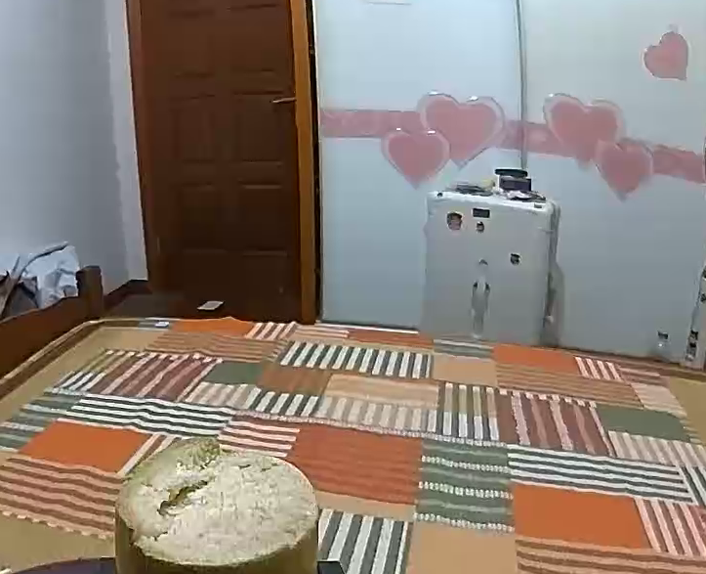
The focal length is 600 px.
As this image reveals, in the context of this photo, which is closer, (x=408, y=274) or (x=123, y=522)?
(x=123, y=522)

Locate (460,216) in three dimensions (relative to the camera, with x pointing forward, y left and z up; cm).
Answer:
(169.8, -30.6, 20.5)

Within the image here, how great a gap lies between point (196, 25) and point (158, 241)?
42.28 inches

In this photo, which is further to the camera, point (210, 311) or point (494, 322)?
point (210, 311)

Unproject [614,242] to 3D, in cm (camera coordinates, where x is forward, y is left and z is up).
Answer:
(196.9, -91.1, 19.3)

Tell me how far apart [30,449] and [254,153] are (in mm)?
2084

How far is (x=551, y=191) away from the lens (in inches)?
77.82

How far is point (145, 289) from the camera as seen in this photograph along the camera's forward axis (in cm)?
290.7

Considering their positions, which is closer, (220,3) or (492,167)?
(492,167)

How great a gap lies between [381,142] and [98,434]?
1488 millimetres

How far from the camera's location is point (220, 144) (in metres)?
2.689

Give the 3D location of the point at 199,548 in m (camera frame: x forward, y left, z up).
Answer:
(0.079, 0.021, -0.037)

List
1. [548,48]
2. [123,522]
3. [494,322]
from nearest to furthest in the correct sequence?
1. [123,522]
2. [494,322]
3. [548,48]

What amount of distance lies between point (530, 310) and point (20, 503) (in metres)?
1.404

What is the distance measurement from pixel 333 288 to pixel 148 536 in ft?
6.854

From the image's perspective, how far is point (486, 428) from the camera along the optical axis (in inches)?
35.58

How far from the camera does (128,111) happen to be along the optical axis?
8.817ft

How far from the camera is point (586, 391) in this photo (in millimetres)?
1074

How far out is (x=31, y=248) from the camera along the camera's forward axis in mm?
2048

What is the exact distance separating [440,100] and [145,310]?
1.599 meters

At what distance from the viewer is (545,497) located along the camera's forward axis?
0.725 m

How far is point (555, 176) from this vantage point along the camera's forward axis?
1.962m

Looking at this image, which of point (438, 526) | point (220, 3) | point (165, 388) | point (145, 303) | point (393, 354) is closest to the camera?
point (438, 526)
